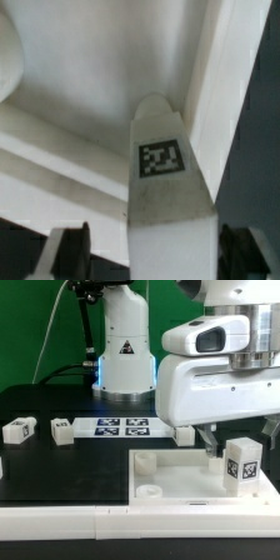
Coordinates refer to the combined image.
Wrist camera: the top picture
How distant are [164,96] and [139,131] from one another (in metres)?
0.044

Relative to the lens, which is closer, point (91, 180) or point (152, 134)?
point (152, 134)

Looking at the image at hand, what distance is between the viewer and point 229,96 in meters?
0.121

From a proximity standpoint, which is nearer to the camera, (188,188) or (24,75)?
(188,188)

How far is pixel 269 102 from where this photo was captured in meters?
0.154

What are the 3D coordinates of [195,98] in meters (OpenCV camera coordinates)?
(0.034, -0.014, 0.126)

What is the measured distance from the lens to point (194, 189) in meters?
0.072

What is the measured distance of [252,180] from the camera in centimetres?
16.7

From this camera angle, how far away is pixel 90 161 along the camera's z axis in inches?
5.38

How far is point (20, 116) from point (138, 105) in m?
0.084

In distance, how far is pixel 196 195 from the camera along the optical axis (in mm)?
69

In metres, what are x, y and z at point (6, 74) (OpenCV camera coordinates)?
(-0.084, -0.022, 0.123)

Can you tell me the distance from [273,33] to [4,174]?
19.7 centimetres

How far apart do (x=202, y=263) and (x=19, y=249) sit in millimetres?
169

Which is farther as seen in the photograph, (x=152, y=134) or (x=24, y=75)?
(x=24, y=75)

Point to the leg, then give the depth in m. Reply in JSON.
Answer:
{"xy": [166, 188], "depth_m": 0.074}

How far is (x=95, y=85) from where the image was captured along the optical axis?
0.473ft

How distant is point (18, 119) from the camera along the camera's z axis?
138 millimetres
